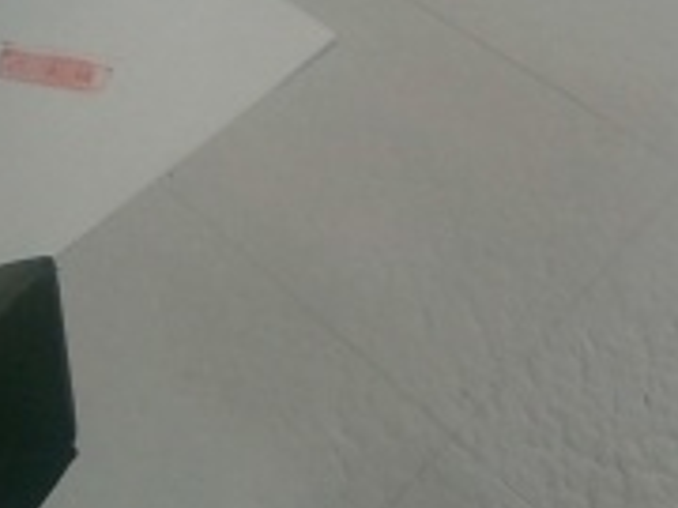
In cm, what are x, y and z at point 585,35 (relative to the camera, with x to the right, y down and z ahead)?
(7.1, -6.2, 22.7)

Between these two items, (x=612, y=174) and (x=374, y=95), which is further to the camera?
(x=374, y=95)

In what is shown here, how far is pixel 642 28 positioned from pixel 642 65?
0.047 feet

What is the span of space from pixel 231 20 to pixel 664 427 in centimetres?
16.5

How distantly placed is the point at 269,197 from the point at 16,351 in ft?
0.432

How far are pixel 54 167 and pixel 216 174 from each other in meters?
0.044

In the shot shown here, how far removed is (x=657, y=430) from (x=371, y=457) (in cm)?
6.1

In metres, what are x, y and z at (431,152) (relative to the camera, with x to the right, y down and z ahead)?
(0.025, -0.027, 0.213)

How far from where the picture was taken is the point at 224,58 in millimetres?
237

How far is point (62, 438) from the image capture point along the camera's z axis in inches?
3.62

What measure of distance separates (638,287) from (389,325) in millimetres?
59

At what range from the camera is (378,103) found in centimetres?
22.3

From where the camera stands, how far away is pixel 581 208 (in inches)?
7.85

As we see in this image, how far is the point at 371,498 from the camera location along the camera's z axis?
0.171 m

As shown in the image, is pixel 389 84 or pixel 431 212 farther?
pixel 389 84

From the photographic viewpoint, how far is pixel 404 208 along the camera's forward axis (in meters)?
0.205

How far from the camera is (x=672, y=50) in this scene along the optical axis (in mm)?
221

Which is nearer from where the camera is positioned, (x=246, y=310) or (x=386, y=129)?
(x=246, y=310)

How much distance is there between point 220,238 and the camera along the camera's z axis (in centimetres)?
20.7

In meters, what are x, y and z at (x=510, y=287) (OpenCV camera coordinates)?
(0.041, 0.008, 0.191)

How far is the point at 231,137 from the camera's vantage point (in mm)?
223
